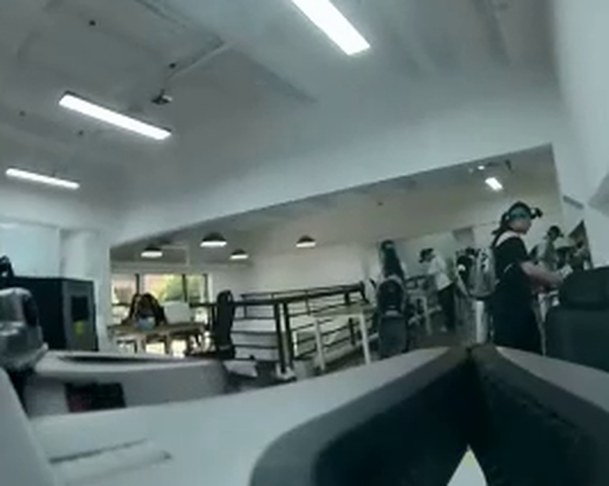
Camera distance of the spot at [363, 74]? Roughly is fine. Reply in plain English.
The depth is 363 centimeters.
I need to know: is the spot at [331, 131] nearer the camera than the spot at [598, 23] is?
nope
So how far is the spot at [215, 138] from the spot at [598, 23]? Roughly is fine. Reply in plain English.
516 centimeters or so.
the depth at the spot at [215, 138]? Roughly is fine. Reply in plain English.
Close to 531 centimeters.
Does the spot at [471, 117] or the spot at [325, 140] sit farther from the camera? Reply in plain English.
The spot at [325, 140] is farther.
How far from the camera would you say the spot at [471, 39] is? Roughly is fine. Reply in plain English.
About 263 centimeters.
